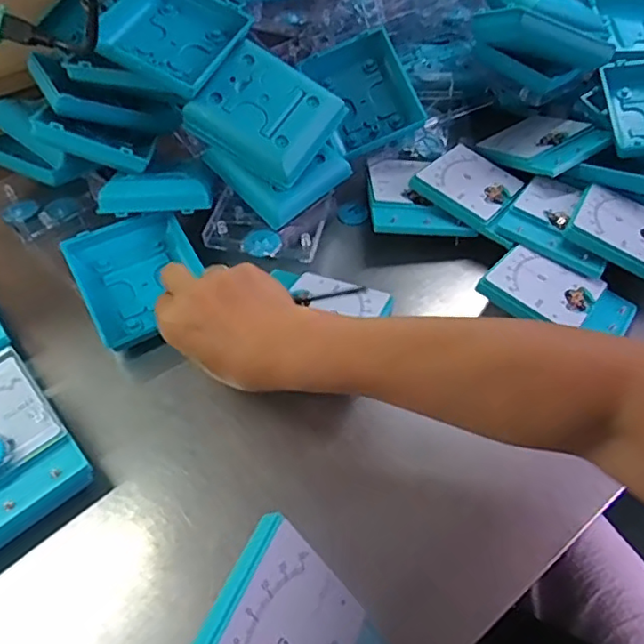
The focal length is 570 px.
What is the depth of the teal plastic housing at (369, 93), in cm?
57.0
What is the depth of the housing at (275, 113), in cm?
49.8
